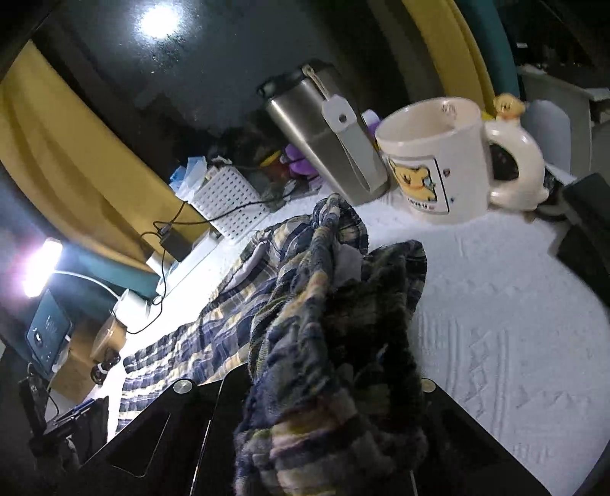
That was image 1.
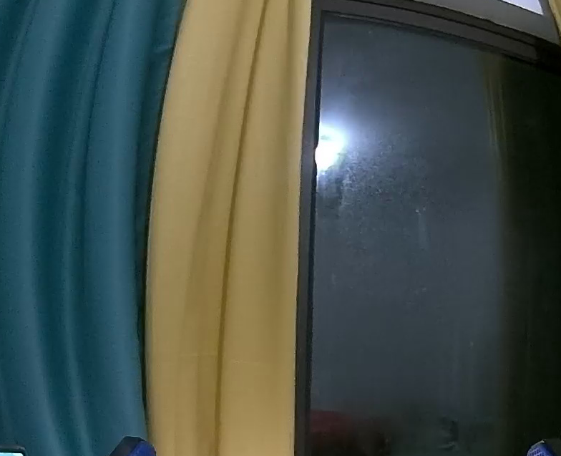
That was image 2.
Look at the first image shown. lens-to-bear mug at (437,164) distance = 134 millimetres
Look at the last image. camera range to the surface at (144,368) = 655 millimetres
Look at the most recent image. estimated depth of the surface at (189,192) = 709 millimetres
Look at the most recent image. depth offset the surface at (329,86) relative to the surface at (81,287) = 259 millimetres
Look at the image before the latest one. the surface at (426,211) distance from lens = 177 millimetres
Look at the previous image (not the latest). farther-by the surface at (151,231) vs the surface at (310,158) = 209 millimetres
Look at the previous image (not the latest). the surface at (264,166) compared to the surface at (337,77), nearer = The surface at (337,77)
